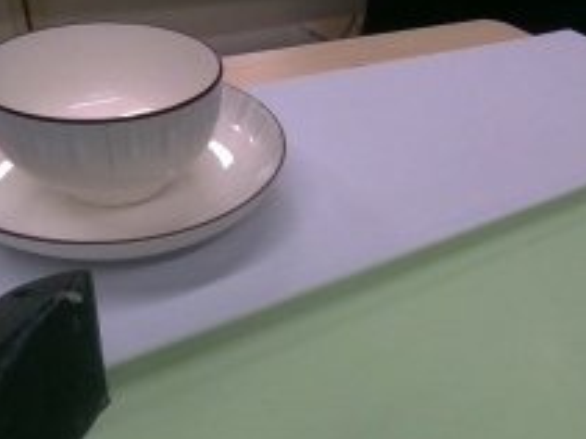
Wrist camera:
Report the depth value at the point at (337, 51). Measure in mm. A rough figure will do. Reply in plain English.
It's 575 mm away.
Based on this photo, what's the distance between the point at (342, 18) and the point at (337, 51) in mm? A rough figure will do. Reply in plain English.
roughly 1260 mm
Compute the depth of the point at (51, 337) in camera coordinates. Measure in mm. A rough figure will do. Reply in plain English.
74 mm, roughly.
depth of the point at (337, 1)
Measure in mm. A rough figure will do. Reply in plain English.
About 1725 mm from the camera.
Which sits in front relative to the camera, the point at (442, 359) or the point at (440, 198)? Reply in plain English.
The nearer one is the point at (442, 359).
So how far away from us is the point at (195, 129) in this picture in mm? A rough figure will do. Reply in plain English.
280 mm, roughly.
